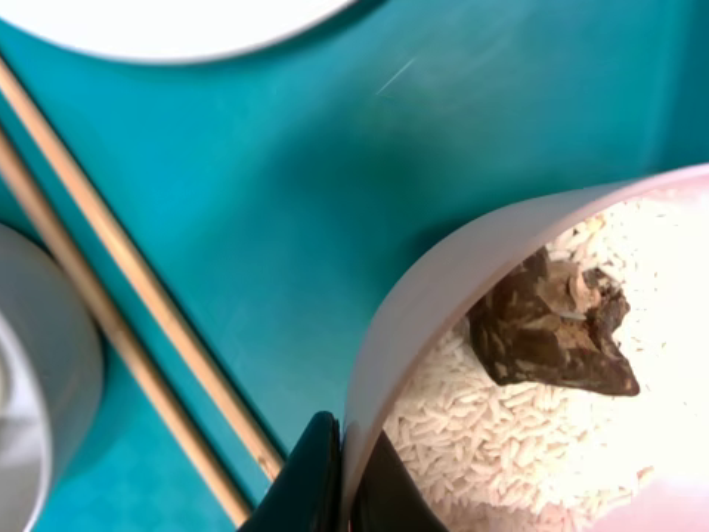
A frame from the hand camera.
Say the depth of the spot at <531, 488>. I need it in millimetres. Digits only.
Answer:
126
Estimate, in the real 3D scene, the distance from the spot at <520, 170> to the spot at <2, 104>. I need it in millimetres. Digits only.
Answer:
167
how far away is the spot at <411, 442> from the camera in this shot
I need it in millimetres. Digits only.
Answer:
121
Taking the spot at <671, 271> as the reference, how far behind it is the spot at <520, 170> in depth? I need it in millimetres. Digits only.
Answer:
38
